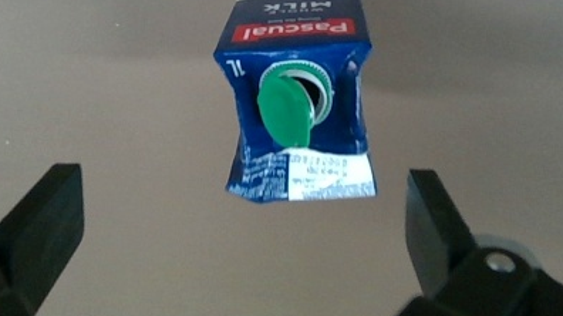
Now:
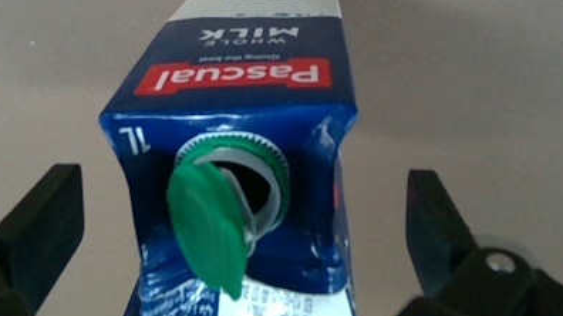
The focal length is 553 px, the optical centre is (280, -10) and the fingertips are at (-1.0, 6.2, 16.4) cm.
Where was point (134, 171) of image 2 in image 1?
[237, 85]
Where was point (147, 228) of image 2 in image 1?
[245, 119]
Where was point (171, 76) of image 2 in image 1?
[252, 31]
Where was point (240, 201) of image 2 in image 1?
[305, 95]
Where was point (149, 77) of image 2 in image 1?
[238, 32]
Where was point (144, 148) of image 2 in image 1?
[241, 73]
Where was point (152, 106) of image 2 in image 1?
[245, 47]
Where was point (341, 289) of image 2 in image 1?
[364, 153]
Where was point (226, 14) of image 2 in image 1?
out of view
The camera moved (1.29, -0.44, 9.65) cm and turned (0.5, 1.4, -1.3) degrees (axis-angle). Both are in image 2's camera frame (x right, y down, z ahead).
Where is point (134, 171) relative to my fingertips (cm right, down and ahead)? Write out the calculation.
Match in image 1: (237, 85)
Lens distortion: small
Without the rotation = (237, 85) rotated by (-0.5, -1.4, 1.3) degrees = (221, 89)
Disparity in x = 221 - 134 = 87 px
Pixels from centre = 221 - 280 = -59 px
Depth = (focal length * move right - pixels from centre * move ahead) / disparity = (553 * 1.29 - (-59) * 9.65) / 87 = (713.37 - (-569.35)) / 87 = 1282.72 / 87 = 14.7 cm
Right of the camera = (x - centre x) * depth / focal length = (134 - 280) * 14.7 / 553 = -3.9 cm
Down from the camera = (y - centre y) * depth / focal length = (171 - (-10)) * 14.7 / 553 = 4.8 cm
Offset = (right, down, depth) - fingertips = (-3.9, 4.8, 14.7) - (-1.0, 6.2, 16.4) = (-2.9, -1.4, -1.7) cm
Would the fingertips close on that exact spot? maybe
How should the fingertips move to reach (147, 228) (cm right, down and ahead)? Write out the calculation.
Match in image 1: (245, 119)
Lens distortion: small
Without the rotation = (245, 119) rotated by (-0.5, -1.4, 1.3) degrees = (228, 123)
Disparity in y = 123 - 228 = -105 px
Pixels from centre = 123 - (-10) = 133 px
Depth = (focal length * move down - pixels from centre * move ahead) / disparity = (553 * (-0.44) - 133 * 9.65) / (-105) = (-243.32 - 1283.45) / (-105) = -1526.77 / (-105) = 14.5 cm
Right of the camera = (x - centre x) * depth / focal length = (147 - 280) * 14.5 / 553 = -3.5 cm
Down from the camera = (y - centre y) * depth / focal length = (228 - (-10)) * 14.5 / 553 = 6.2 cm
Offset = (right, down, depth) - fingertips = (-3.5, 6.2, 14.5) - (-1.0, 6.2, 16.4) = (-2.5, 0.0, -1.9) cm
Would the fingertips close on that exact spot? maybe
